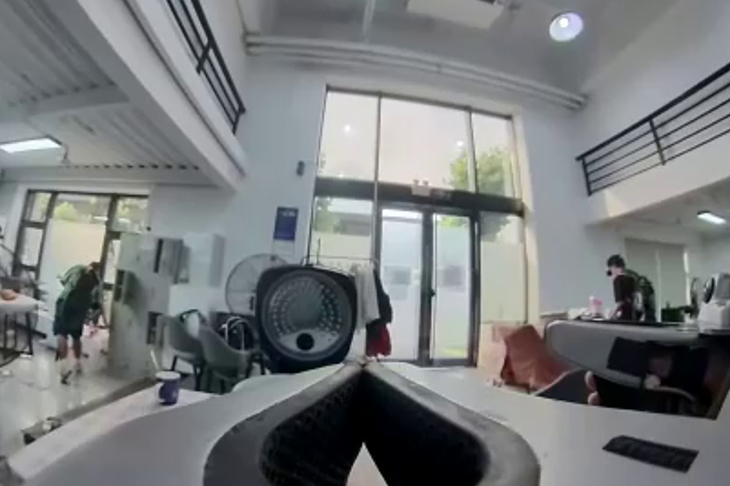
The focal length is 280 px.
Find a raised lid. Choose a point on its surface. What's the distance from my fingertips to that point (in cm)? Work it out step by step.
Where the fingertips would meet: at (376, 357), depth ≈ 11.0 cm
Raised lid: at (308, 315), depth ≈ 67.5 cm
Forward = object depth - fingertip depth = 67.5 - 11.0 = 56.5 cm
Right of the fingertips ≈ -13.0 cm
Down from the fingertips ≈ 16.3 cm
Straight-line distance = √(forward² + right² + down²) = √(56.5² + (-13.0)² + 16.3²) = 60.2 cm
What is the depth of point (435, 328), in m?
3.795
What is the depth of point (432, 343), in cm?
374.1
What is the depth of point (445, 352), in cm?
372.9
